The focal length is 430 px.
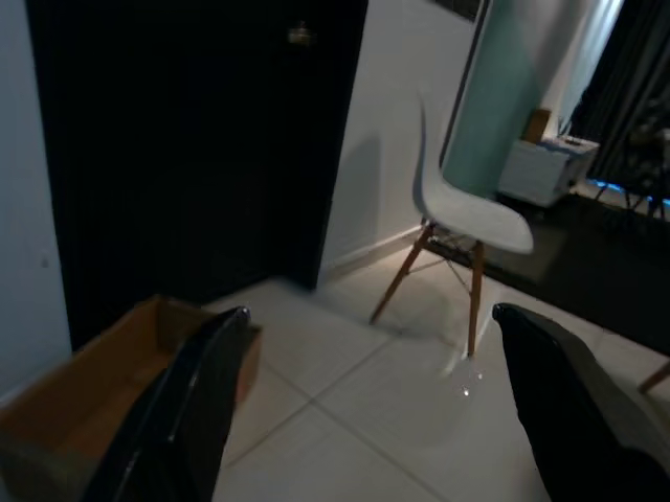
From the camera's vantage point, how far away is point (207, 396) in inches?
3.11

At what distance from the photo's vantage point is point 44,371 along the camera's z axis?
2.908 feet

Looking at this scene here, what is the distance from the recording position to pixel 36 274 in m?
0.797

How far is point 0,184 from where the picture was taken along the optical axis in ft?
2.309

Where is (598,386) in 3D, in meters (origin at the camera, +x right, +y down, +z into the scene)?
(0.046, 0.024, 0.073)

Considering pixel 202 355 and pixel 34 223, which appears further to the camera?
pixel 34 223

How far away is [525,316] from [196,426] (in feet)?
0.239

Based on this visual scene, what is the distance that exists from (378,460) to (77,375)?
0.683 metres

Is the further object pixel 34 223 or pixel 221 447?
pixel 34 223

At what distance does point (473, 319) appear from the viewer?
135.2cm

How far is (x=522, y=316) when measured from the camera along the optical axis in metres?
0.097

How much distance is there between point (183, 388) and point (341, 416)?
1.081m

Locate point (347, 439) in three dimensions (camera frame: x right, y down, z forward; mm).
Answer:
(33, 465, 1017)

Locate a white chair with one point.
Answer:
(461, 210)

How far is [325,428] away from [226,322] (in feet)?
3.389

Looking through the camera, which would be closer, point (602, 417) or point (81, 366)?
point (602, 417)

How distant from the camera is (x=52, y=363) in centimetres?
89.3

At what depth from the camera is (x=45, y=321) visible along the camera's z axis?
84.5cm
